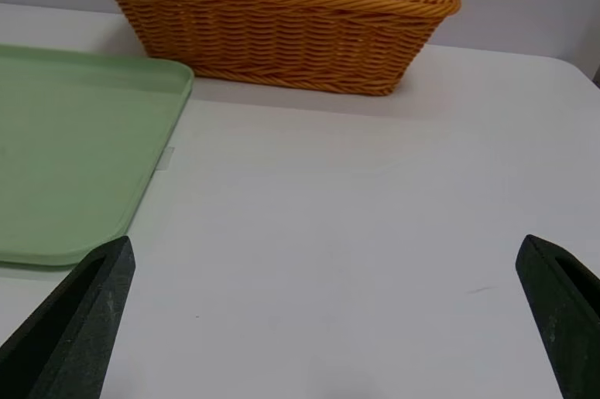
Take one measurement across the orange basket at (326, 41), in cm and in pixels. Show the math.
True span ≈ 23.6 cm
Edge pixels: (142, 43), (423, 43)
Span in the image = 423 − 142 = 281 px
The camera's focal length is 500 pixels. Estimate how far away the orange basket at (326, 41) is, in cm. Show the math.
Depth = focal length × true span ÷ span in the image = 500 × 23.6 ÷ 281 = 42.0 cm
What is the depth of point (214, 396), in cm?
21.2
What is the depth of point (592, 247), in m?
0.308
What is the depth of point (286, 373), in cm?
22.3
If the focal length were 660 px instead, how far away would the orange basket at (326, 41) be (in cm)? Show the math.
Depth = focal length × true span ÷ span in the image = 660 × 23.6 ÷ 281 = 55.4 cm
